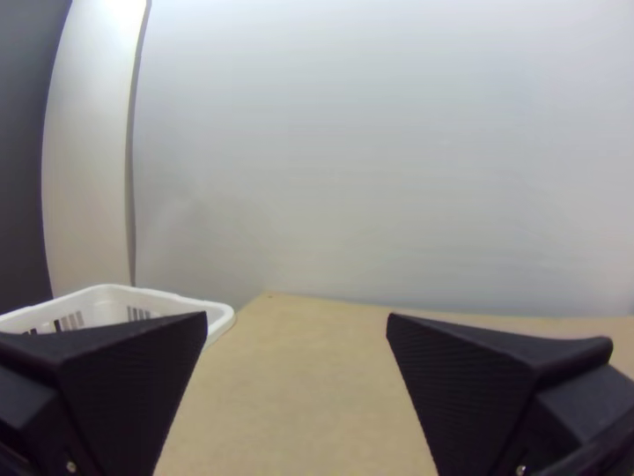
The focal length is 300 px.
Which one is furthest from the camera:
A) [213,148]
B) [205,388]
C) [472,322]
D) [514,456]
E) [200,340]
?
[213,148]

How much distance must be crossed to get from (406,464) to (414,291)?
0.394 meters

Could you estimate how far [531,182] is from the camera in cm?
48.4

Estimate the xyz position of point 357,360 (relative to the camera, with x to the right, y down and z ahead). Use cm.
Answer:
(5.1, 14.8, 34.8)

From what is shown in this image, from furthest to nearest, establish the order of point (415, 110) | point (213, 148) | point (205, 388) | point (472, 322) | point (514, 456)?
point (213, 148), point (415, 110), point (472, 322), point (205, 388), point (514, 456)

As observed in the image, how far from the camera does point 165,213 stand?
63.5 centimetres

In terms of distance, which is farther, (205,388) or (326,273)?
(326,273)

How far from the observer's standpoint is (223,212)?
60.5cm

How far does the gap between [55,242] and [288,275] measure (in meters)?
0.862

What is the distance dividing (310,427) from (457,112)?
55.1 centimetres

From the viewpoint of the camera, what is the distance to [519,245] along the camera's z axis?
50.5 cm

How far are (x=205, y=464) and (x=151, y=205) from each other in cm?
61.4

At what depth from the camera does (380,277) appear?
0.564 metres

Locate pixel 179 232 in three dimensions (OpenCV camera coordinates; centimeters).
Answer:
(-30.9, -1.4, 63.4)

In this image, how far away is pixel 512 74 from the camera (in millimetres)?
454

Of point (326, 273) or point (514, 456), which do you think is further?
point (326, 273)

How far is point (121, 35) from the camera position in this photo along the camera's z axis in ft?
1.817

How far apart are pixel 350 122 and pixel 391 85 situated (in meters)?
0.109

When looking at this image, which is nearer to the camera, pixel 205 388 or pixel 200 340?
pixel 200 340

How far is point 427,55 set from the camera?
481mm

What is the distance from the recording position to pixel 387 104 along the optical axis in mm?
515

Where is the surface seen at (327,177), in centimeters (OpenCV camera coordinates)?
(1.9, -11.2, 55.7)

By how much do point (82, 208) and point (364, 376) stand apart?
87.9cm
